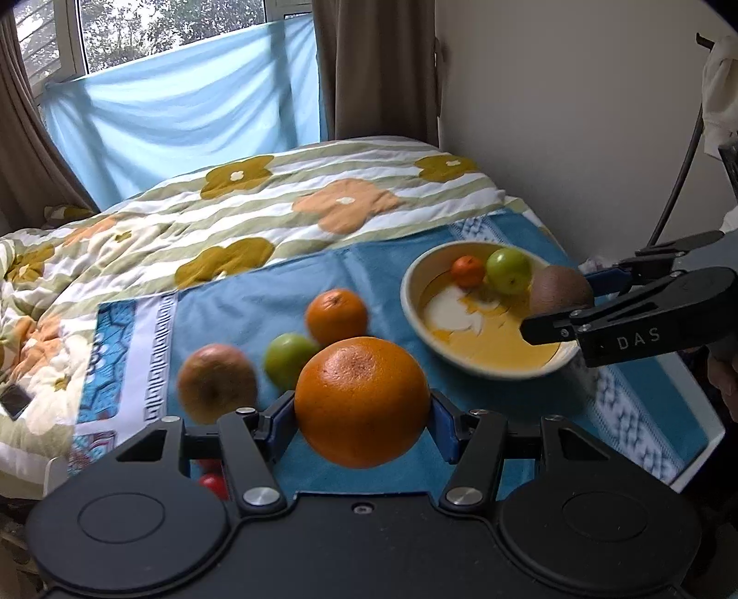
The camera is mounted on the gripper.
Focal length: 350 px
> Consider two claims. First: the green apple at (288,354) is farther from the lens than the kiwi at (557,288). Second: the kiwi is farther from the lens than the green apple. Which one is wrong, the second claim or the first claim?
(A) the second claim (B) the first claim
A
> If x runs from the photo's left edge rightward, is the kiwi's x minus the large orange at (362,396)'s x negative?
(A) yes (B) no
B
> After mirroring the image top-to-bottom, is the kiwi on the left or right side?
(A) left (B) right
B
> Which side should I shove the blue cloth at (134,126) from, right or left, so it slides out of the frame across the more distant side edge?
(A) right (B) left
B
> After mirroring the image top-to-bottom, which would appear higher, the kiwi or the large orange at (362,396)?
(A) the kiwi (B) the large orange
B
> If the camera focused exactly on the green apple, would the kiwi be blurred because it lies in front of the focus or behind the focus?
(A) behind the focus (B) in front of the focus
B
